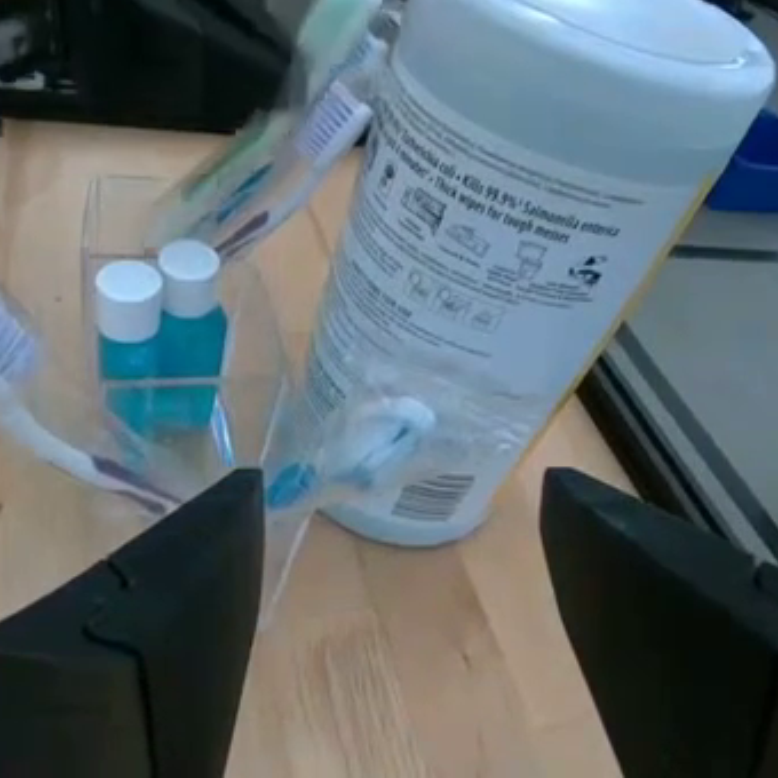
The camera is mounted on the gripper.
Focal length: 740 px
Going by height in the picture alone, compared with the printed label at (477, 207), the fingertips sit lower.
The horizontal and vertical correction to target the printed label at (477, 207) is 0.029 meters to the right and 0.026 meters up.
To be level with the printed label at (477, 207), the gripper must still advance 0.111 meters.
